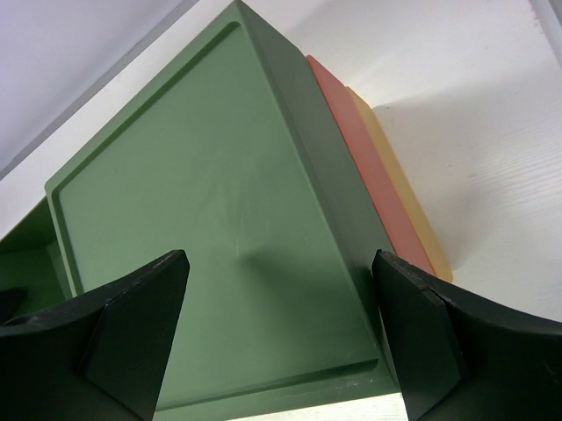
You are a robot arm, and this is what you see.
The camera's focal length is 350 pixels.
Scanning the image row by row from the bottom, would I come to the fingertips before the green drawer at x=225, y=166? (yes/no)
Yes.
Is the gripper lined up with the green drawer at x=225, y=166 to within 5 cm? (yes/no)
Yes.
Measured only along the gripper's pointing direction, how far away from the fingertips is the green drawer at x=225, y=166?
3.9 cm.
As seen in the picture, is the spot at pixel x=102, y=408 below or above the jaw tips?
Below.
